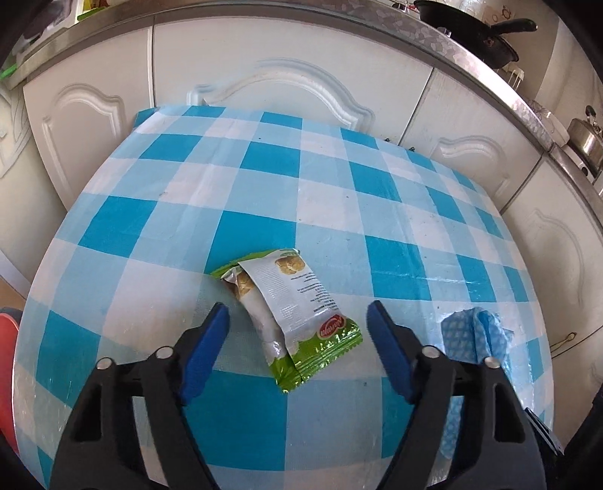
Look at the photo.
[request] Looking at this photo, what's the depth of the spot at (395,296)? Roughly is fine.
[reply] 0.16 m
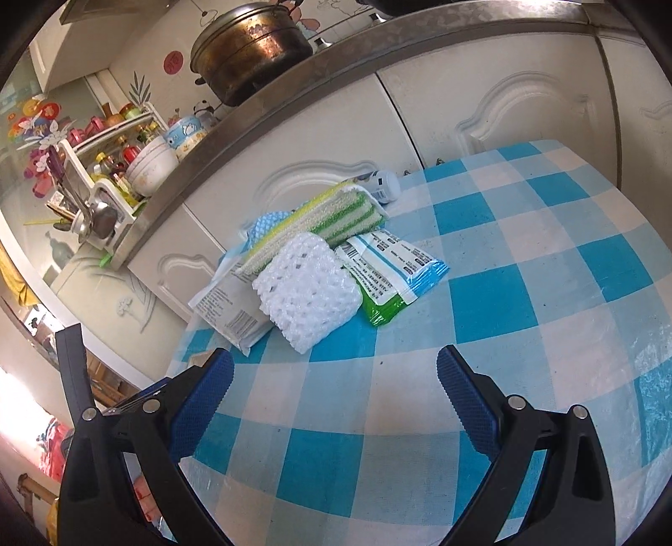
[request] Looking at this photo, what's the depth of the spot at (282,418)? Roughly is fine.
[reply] 0.17 m
